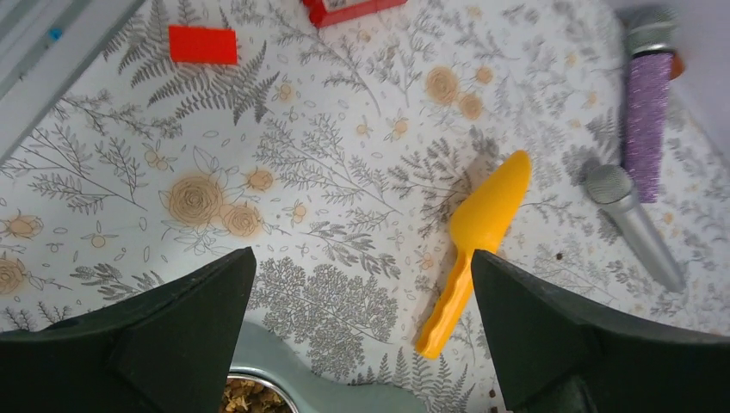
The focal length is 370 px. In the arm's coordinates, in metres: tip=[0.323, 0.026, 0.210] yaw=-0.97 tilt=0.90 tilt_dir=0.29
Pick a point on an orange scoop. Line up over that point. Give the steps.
Orange scoop: at (482, 215)
Going straight down, the gripper lands at: (284, 224)
Error right in the image: about 0.179 m
Error up in the image: about 0.008 m
Image right, in the arm's axes = (cos(yaw), sin(yaw)) = (cos(-0.97), sin(-0.97)) = (0.565, -0.825)
Image up, in the arm's axes = (-sin(yaw), cos(yaw)) = (0.825, 0.565)
Move = error right * image right + error up * image up = 0.179 * (0.565, -0.825) + 0.008 * (0.825, 0.565) = (0.108, -0.143) m
New position = tip + move = (0.323, 0.026) + (0.108, -0.143) = (0.431, -0.117) m
Length of the move = sqrt(0.108^2 + (-0.143)^2) = 0.179 m
Lined up to begin with (within 0.02 m)? 0.179 >= 0.02, so no
